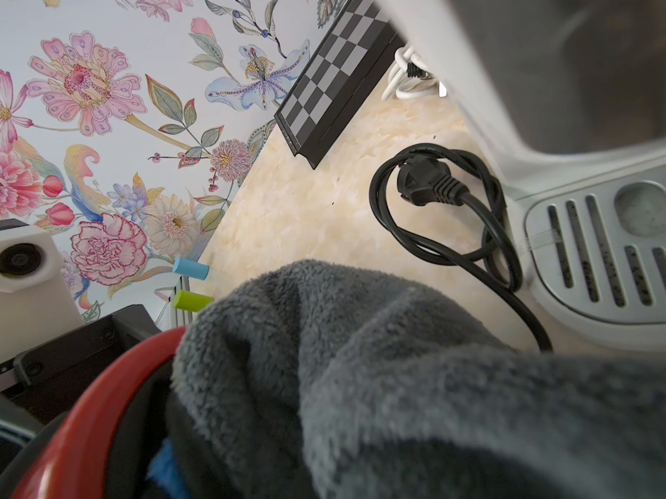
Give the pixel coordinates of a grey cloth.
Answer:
(392,371)

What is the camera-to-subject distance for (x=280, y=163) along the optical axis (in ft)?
1.736

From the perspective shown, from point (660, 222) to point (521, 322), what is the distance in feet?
0.267

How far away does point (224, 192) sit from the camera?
0.697 meters

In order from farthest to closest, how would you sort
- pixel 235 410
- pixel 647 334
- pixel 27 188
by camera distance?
pixel 27 188 > pixel 647 334 > pixel 235 410

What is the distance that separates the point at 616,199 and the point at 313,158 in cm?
34.2

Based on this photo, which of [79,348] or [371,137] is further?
[371,137]

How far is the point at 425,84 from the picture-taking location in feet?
0.907

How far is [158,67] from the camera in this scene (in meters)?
0.541

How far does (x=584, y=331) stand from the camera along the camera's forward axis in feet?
0.453

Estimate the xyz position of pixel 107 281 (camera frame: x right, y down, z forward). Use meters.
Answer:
(-0.501, 0.065, 0.679)

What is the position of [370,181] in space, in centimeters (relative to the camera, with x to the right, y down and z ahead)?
(4.3, -7.3, 32.6)

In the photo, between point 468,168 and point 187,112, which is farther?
point 187,112

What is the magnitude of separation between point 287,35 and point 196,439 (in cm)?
70.8

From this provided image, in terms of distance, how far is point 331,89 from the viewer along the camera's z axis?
0.388m

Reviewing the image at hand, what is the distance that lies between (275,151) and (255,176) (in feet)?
0.222

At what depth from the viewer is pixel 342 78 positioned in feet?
1.233

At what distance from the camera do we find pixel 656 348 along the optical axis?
0.398ft
